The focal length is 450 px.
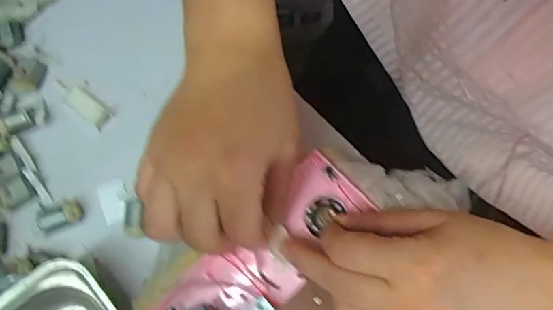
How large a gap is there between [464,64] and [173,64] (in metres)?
0.23

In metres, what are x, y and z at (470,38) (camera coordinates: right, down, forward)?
(0.106, -0.064, 0.247)

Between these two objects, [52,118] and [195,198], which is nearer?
[195,198]

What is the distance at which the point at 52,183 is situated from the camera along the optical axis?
0.35m

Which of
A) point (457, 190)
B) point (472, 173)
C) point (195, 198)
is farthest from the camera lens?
point (472, 173)

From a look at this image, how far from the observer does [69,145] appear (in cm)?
36.0

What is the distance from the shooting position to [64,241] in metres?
0.34

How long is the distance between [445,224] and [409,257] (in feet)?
0.12

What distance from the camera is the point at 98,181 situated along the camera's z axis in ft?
1.16

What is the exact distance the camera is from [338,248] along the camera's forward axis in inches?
10.03

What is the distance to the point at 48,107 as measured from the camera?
1.197ft

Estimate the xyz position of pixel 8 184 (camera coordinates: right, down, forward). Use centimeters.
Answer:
(-20.0, 2.2, 33.8)

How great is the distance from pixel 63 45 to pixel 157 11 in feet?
0.27

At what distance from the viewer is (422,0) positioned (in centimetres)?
25.7

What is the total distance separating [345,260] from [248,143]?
86 mm

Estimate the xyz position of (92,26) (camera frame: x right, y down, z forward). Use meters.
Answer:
(-0.157, -0.109, 0.386)

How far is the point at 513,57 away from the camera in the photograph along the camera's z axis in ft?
0.79

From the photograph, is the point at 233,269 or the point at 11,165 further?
the point at 11,165

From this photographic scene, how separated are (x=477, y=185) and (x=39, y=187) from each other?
1.112 feet

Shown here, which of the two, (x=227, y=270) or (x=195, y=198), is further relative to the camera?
(x=227, y=270)

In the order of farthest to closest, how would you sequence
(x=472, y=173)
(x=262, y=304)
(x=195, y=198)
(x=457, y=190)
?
(x=472, y=173), (x=457, y=190), (x=262, y=304), (x=195, y=198)

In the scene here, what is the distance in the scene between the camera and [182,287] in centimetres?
30.1
